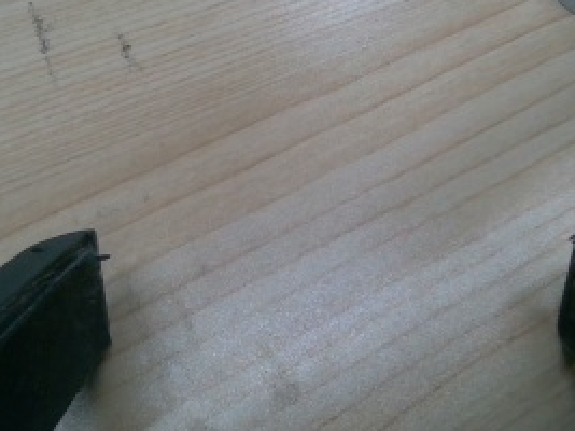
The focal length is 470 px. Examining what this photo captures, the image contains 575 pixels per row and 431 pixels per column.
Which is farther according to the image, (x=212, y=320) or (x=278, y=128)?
(x=278, y=128)

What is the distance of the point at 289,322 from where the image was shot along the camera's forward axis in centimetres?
9.6

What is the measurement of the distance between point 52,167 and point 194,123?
3.6 cm

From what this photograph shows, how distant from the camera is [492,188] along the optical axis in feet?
0.364

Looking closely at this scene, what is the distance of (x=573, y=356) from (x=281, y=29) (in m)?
0.109

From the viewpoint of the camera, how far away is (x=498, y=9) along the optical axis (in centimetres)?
13.9

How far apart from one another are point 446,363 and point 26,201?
0.100m

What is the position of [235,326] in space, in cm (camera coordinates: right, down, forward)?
(-1.1, 2.3, 9.6)

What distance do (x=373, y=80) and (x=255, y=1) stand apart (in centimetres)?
4.6

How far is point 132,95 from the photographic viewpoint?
0.407 feet

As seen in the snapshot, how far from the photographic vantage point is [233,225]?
106 mm

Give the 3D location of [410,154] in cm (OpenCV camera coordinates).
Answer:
(3.0, -1.5, 11.5)

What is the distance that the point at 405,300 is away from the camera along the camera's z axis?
0.323ft

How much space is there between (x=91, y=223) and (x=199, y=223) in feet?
0.082

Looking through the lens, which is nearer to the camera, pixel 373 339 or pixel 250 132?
pixel 373 339

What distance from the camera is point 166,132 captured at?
11.8cm

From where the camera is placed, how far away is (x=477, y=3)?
14.0 centimetres

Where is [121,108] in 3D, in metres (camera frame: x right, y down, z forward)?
(-0.043, -0.028, 0.122)

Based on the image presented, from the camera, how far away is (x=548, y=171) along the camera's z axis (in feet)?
0.372

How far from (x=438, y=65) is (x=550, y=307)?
69 mm
